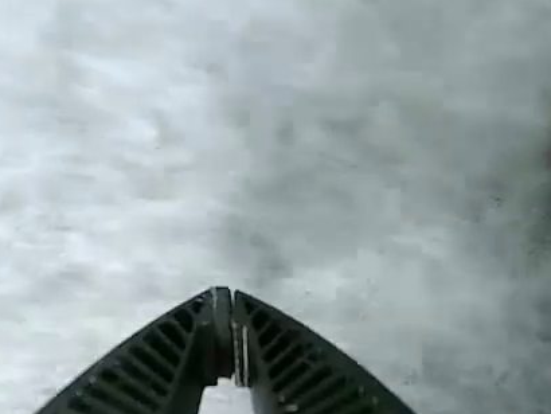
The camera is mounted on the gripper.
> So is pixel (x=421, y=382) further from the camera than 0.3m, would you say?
no
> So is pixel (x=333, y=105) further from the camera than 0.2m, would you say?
no
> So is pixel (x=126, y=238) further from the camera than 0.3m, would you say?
no
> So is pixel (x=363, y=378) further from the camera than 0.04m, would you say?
yes
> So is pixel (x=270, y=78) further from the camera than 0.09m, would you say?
yes
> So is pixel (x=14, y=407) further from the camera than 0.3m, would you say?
no
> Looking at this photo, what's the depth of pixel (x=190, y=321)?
0.118m
